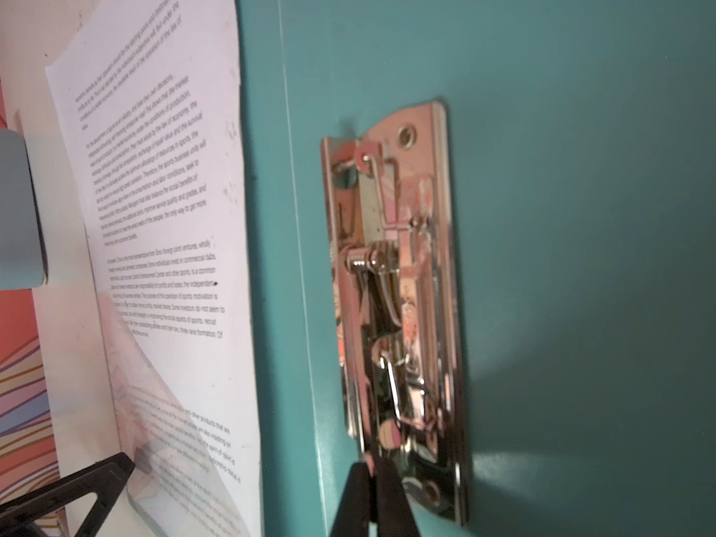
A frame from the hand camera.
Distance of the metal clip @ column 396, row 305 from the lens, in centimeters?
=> 9.0 centimeters.
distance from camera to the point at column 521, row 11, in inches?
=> It's roughly 2.7 inches from the lens.
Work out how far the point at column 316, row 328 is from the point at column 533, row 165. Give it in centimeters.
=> I get 7.7 centimeters.
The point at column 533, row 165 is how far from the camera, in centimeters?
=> Depth: 7.0 centimeters.
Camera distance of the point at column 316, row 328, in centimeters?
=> The depth is 11.4 centimeters.
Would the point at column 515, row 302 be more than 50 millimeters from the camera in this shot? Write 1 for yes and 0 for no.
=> 1
